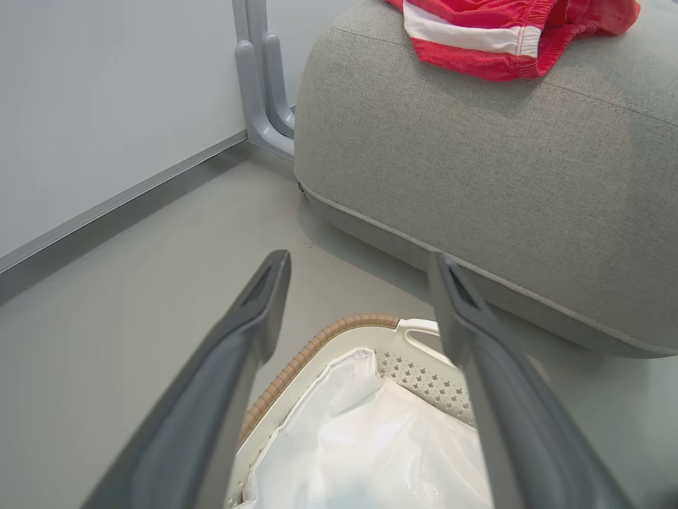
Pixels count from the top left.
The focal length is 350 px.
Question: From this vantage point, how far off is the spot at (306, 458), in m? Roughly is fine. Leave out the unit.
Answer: 0.30

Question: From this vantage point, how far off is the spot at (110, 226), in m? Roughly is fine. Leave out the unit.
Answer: 0.54

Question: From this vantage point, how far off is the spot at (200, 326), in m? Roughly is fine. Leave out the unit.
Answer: 0.43

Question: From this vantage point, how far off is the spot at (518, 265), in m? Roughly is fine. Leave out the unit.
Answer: 0.36

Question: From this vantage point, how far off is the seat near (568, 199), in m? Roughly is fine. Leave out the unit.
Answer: 0.29

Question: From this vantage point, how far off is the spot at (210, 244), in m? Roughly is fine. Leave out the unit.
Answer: 0.53

